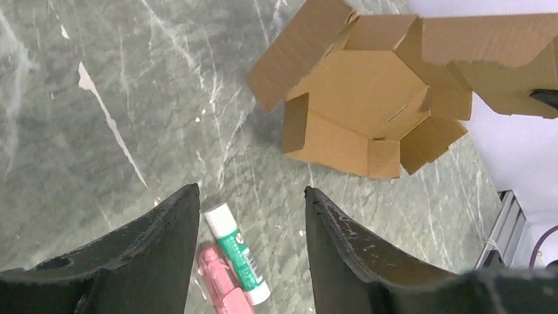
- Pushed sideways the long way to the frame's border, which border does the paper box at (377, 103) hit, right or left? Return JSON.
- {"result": "left"}
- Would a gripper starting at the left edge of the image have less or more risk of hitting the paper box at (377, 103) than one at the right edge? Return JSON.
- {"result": "less"}
